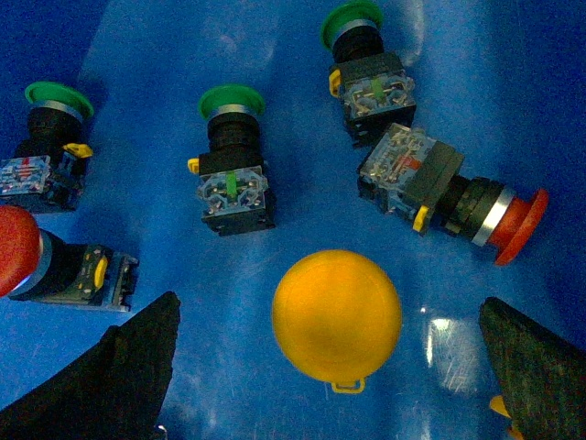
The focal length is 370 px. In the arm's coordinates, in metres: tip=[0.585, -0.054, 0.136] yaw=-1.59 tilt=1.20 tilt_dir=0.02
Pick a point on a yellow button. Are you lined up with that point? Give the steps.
Yellow button: at (336, 314)
Spot straight below the gripper: (324, 301)
Error right in the picture ≈ 0.003 m
Error up in the picture ≈ -0.003 m
Picture right, in the arm's axes = (cos(yaw), sin(yaw)) = (cos(-1.59), sin(-1.59)) = (-0.019, -1.000)
Picture up, in the arm's axes = (-sin(yaw), cos(yaw)) = (1.000, -0.019)
Move = error right * picture right + error up * picture up = 0.003 * (-0.019, -1.000) + (-0.003) * (1.000, -0.019) = (-0.003, -0.003) m
Target = tip + move = (0.585, -0.054) + (-0.003, -0.003) = (0.582, -0.057) m
Length of the move = sqrt((-0.003)^2 + (-0.003)^2) = 0.004 m
Lined up (within 0.02 m)? 0.004 < 0.02, so yes
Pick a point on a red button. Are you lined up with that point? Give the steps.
Red button: at (475, 206)
Spot straight below the gripper: (324, 301)
Error right in the picture ≈ 0.067 m
Error up in the picture ≈ 0.056 m
Picture right, in the arm's axes = (cos(yaw), sin(yaw)) = (cos(-1.59), sin(-1.59)) = (-0.019, -1.000)
Picture up, in the arm's axes = (-sin(yaw), cos(yaw)) = (1.000, -0.019)
Move = error right * picture right + error up * picture up = 0.067 * (-0.019, -1.000) + 0.056 * (1.000, -0.019) = (0.055, -0.068) m
Target = tip + move = (0.585, -0.054) + (0.055, -0.068) = (0.640, -0.122) m
Length of the move = sqrt(0.055^2 + (-0.068)^2) = 0.087 m
Lined up (within 0.02 m)? 0.087 >= 0.02, so no
